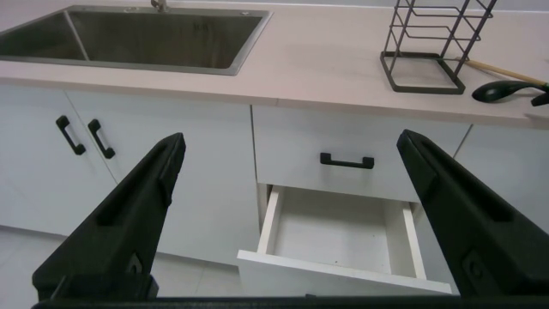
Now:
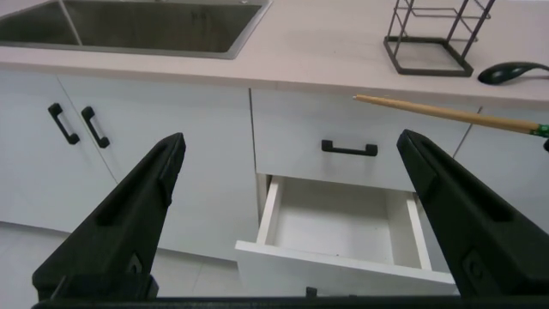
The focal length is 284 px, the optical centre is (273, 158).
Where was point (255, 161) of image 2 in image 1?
[256, 172]
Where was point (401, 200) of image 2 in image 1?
[398, 209]
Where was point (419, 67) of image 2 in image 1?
[414, 84]
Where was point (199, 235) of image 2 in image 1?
[201, 241]
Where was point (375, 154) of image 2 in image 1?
[371, 166]
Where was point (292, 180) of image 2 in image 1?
[292, 190]
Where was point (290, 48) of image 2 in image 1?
[290, 63]
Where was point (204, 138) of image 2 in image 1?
[207, 150]
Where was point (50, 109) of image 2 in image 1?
[57, 121]
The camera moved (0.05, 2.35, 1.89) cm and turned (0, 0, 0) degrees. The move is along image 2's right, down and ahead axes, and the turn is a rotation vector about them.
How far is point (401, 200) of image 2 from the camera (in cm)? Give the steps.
Match in image 1: (398, 209)
Lens distortion: small
With the camera's turn undone = (398, 209) rotated by (0, 0, 0) degrees = (398, 209)
Parallax in y = 209 - 200 = 9 px, too small to triangulate
Depth: about 64.4 cm
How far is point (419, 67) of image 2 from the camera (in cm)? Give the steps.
Match in image 1: (414, 84)
Lens distortion: small
With the camera's turn undone = (414, 84) rotated by (0, 0, 0) degrees = (414, 84)
Parallax in y = 84 - 67 = 17 px
Pixels from centre = 84 - 158 = -74 px
Depth = (focal length * move down - pixels from centre * move ahead) / parallax = (284 * 2.35 - (-74) * 1.89) / 17 = (667.4 - (-139.86)) / 17 = 807.26 / 17 = 47.5 cm
